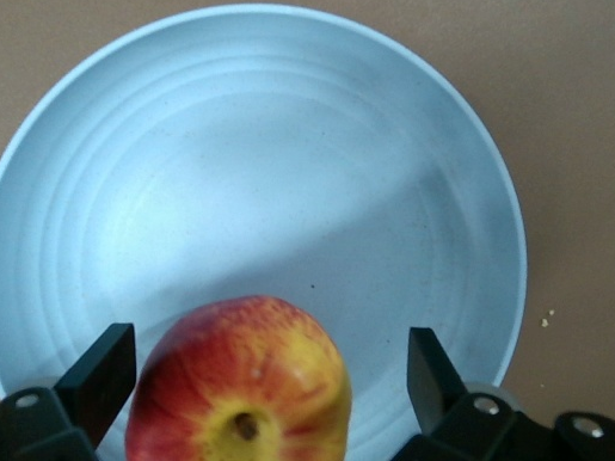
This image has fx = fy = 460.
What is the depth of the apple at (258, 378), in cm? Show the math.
Physical span ≈ 6.4 cm
Opposite edges: (141, 378), (349, 378)
Span in the image = 349 − 141 = 208 px
Distance from the camera = focal length × physical span / span in the image = 460 × 6.4 / 208 = 14.2 cm
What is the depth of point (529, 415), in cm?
21.0
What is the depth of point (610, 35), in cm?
19.9
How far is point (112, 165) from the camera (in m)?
0.178
